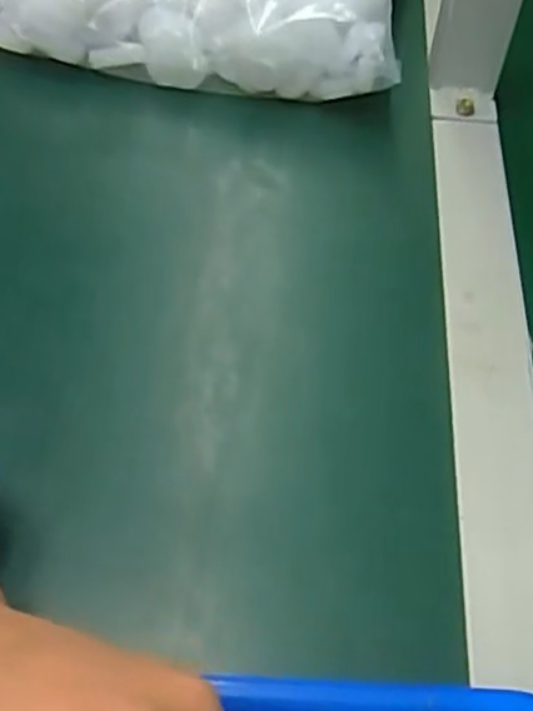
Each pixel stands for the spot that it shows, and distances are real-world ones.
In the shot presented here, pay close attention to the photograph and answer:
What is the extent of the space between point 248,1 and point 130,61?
8.1 centimetres

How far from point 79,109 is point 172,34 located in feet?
0.23

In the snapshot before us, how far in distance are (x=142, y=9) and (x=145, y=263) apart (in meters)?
0.17

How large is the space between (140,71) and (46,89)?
2.35 inches

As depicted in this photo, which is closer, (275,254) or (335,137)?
(275,254)

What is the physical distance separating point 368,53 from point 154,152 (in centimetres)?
13.4

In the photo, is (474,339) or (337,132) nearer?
(474,339)

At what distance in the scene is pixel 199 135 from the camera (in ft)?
1.62

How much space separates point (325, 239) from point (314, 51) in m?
0.12

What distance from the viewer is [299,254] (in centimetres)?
43.6

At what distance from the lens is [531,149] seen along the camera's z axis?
59.1 centimetres

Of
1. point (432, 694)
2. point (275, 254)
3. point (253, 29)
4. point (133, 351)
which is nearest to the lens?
point (432, 694)

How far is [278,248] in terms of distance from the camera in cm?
44.0

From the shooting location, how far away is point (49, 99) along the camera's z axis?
503 mm

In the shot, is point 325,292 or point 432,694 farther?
point 325,292

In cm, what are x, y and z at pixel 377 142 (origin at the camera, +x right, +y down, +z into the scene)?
(6.4, -12.4, 48.7)

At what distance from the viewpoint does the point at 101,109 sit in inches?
20.00

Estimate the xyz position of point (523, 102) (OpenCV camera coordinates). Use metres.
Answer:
(0.173, -0.170, 0.570)

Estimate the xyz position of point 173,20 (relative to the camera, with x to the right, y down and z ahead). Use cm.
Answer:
(-5.7, -19.9, 49.8)

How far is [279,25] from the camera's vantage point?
0.48m

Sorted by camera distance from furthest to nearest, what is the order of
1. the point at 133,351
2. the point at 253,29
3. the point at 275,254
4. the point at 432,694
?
the point at 253,29 → the point at 275,254 → the point at 133,351 → the point at 432,694

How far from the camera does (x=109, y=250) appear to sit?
43.3 cm

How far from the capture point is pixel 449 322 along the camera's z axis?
1.328 feet
